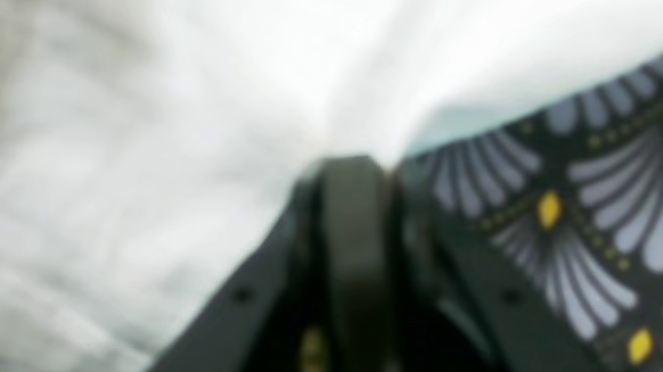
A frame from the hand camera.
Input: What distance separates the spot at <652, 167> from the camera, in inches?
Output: approx. 4.0 inches
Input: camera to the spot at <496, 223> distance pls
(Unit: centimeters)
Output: approx. 11.1 centimeters
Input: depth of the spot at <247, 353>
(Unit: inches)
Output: approx. 2.8 inches
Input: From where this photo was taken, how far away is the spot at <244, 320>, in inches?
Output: approx. 3.1 inches
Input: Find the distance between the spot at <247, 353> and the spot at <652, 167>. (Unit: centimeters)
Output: approx. 7.3 centimeters
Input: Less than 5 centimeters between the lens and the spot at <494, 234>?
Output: no
